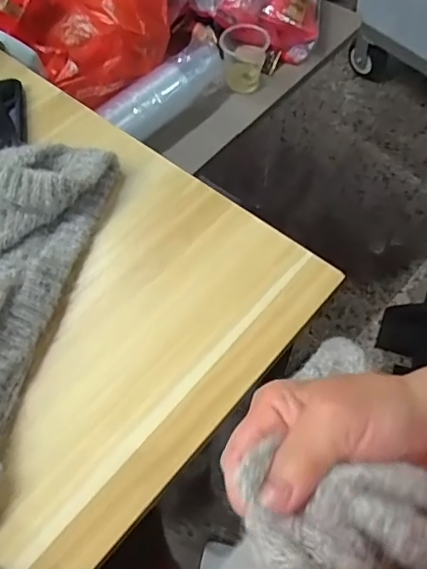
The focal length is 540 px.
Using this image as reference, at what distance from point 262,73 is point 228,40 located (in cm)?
6.8

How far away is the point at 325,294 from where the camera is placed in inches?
16.53

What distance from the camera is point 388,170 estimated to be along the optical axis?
1364mm

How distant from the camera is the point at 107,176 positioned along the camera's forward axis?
0.463 metres

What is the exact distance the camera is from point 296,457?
0.240 meters

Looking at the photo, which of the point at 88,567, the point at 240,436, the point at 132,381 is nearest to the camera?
the point at 240,436

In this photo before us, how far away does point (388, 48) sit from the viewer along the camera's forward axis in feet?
4.408

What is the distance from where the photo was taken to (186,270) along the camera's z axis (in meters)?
0.442

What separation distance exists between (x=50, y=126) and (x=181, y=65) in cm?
25.1

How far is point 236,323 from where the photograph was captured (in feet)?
1.388

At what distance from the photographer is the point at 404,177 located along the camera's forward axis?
1.353 meters

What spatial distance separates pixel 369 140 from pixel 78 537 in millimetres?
1286

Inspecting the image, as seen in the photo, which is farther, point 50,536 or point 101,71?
point 101,71

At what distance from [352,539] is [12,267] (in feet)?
0.952

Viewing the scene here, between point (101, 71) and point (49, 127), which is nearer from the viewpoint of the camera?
point (49, 127)

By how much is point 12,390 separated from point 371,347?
0.903 metres

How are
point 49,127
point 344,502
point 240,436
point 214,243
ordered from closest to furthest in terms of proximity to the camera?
1. point 344,502
2. point 240,436
3. point 214,243
4. point 49,127

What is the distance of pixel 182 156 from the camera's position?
73.7cm

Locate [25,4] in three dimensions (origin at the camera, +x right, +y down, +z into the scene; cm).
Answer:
(-23.6, -35.2, 65.1)

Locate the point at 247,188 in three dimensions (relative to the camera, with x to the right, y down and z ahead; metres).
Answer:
(0.085, -0.242, 1.353)

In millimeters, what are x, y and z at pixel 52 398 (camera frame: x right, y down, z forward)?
(-115, 81, 384)

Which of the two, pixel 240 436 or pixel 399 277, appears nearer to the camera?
pixel 240 436

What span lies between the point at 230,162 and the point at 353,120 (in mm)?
366
